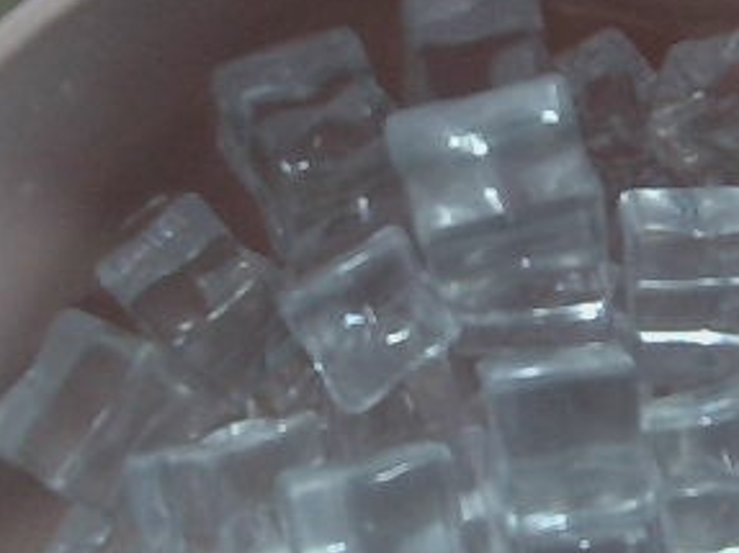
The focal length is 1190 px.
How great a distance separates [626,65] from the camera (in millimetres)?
174

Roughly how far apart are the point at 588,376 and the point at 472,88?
4.4cm

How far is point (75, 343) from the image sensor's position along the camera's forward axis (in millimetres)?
184

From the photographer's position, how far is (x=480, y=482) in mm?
167

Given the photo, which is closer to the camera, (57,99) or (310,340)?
(57,99)

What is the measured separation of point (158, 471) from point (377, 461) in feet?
0.11

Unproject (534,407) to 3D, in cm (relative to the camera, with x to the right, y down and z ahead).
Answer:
(2.3, 1.8, 16.5)

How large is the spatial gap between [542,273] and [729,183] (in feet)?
0.11

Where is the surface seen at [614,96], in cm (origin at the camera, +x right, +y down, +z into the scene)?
(3.6, -2.7, 17.4)

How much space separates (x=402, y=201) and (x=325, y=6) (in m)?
0.03

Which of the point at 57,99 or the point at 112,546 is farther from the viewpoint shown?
the point at 112,546

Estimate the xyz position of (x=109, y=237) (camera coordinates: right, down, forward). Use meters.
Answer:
(-0.039, -0.006, 0.182)

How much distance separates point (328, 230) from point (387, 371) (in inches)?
0.86

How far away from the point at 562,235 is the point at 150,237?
6.5cm

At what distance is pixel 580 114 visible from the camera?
0.17 meters

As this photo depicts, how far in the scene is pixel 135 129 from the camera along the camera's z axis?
162 millimetres

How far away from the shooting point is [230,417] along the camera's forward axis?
0.18 metres

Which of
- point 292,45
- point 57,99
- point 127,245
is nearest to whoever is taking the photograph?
point 57,99

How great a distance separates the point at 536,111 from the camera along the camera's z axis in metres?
0.15

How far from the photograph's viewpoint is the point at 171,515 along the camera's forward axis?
181 mm

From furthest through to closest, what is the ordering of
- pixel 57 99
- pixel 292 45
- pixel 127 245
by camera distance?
1. pixel 127 245
2. pixel 292 45
3. pixel 57 99

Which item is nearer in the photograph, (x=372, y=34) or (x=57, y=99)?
(x=57, y=99)

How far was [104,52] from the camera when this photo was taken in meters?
0.14
